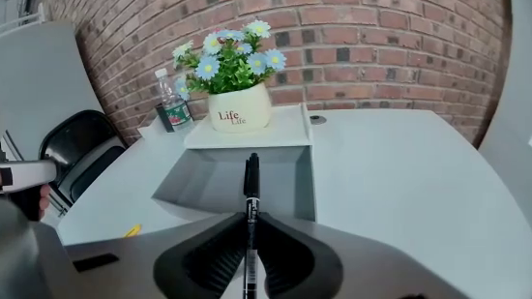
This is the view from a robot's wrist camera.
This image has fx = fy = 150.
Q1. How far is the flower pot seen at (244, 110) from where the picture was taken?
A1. 9.7 in

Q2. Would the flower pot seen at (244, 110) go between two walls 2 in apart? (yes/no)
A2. No

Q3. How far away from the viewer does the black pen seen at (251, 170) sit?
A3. 5.6 in

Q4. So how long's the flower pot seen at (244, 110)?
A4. 4.6 in

